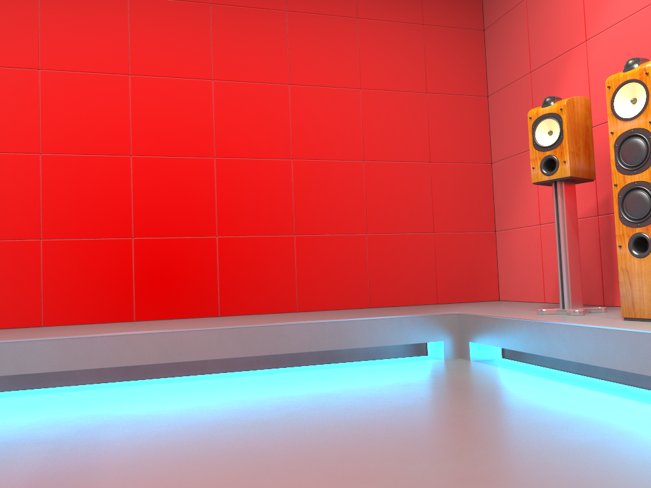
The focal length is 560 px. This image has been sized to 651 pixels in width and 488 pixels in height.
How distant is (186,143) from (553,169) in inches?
84.1

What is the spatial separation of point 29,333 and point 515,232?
3014mm

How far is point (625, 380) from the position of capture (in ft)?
7.33

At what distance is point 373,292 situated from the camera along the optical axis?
150 inches

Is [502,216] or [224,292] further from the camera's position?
[502,216]

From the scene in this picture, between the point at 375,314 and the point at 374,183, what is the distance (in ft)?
3.43

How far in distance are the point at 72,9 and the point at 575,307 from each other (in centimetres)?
328

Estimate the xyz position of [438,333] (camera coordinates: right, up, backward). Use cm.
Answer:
(61, -48, -304)

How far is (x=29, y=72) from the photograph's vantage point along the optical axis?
129 inches

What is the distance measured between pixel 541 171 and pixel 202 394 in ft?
6.17

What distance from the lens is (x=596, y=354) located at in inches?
83.0

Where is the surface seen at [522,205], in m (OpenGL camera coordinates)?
(1.32, 0.26, -3.79)

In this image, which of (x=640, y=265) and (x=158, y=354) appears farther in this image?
(x=158, y=354)

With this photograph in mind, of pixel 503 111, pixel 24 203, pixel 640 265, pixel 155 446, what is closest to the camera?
pixel 155 446

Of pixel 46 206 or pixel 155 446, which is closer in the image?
pixel 155 446

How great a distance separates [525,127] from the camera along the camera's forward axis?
3744mm

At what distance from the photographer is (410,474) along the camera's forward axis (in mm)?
1324

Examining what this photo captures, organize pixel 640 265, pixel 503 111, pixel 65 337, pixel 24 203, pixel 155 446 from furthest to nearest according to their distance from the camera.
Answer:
pixel 503 111 > pixel 24 203 > pixel 65 337 > pixel 640 265 > pixel 155 446

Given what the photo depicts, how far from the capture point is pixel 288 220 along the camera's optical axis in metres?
3.67

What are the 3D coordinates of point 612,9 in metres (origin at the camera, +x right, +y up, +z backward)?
(1.53, 1.25, -3.01)

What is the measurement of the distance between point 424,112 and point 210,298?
197cm

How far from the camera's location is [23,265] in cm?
321

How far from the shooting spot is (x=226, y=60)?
3.62 metres
